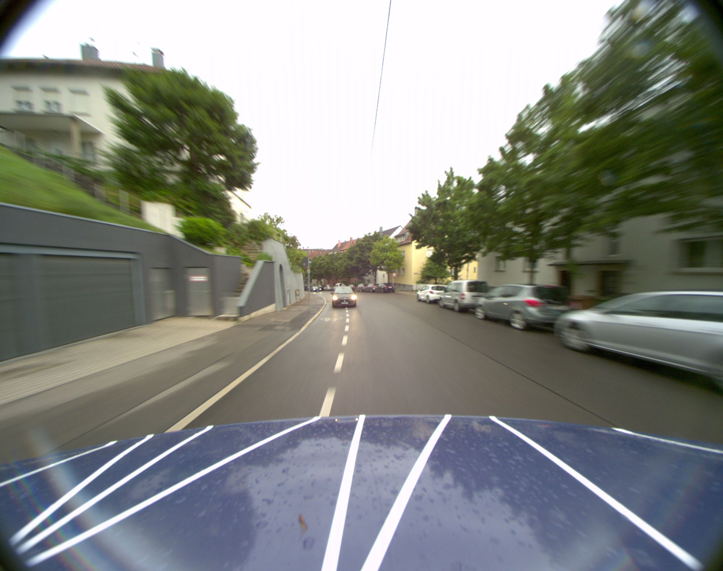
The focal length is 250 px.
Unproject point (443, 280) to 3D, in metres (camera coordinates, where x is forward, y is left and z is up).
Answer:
(38.69, -12.20, 1.11)

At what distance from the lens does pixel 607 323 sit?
16.7 feet

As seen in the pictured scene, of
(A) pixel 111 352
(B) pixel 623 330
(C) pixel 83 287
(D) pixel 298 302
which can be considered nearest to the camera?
(B) pixel 623 330

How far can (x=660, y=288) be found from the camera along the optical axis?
32.2 ft

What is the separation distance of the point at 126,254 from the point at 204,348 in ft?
14.4

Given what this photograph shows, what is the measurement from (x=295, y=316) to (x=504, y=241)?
39.4 feet

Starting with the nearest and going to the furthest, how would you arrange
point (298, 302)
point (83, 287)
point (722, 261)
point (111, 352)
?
point (111, 352) → point (83, 287) → point (722, 261) → point (298, 302)

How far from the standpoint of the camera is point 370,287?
42.1 meters

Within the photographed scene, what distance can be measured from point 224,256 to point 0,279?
6.64 meters

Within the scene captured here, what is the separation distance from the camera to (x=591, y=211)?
893 centimetres

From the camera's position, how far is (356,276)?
62064 mm

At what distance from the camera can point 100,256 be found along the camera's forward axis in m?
7.16

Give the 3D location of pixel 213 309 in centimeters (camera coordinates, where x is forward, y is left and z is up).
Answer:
(994, 584, -81)

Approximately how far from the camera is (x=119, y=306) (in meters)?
7.81

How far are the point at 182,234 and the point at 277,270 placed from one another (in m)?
5.67

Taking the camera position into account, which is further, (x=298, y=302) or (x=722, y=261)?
(x=298, y=302)

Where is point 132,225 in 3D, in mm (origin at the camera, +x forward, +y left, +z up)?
(9033, 8192, 2246)

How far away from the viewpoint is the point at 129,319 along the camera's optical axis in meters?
8.17

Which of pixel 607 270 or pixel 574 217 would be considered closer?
pixel 574 217

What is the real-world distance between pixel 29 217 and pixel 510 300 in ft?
43.4

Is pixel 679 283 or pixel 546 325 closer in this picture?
pixel 546 325

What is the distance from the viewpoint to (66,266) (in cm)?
643

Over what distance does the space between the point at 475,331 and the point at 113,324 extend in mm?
11359
